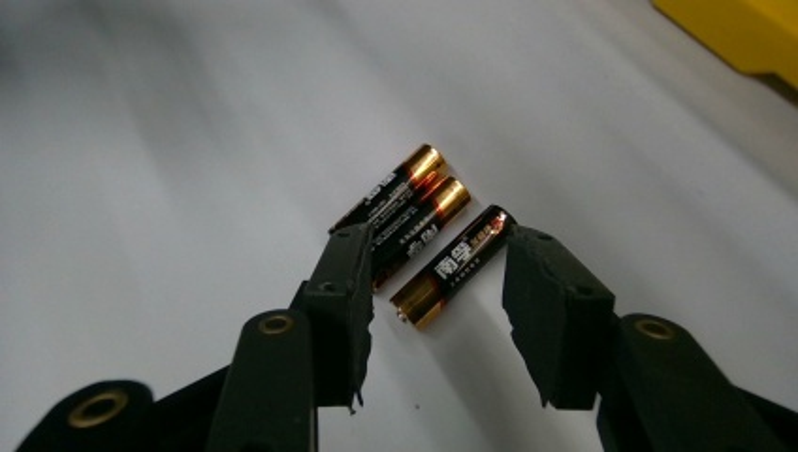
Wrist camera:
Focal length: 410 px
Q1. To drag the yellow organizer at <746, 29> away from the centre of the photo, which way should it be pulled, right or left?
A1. Right

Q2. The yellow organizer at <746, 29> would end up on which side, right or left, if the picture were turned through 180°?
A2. Left

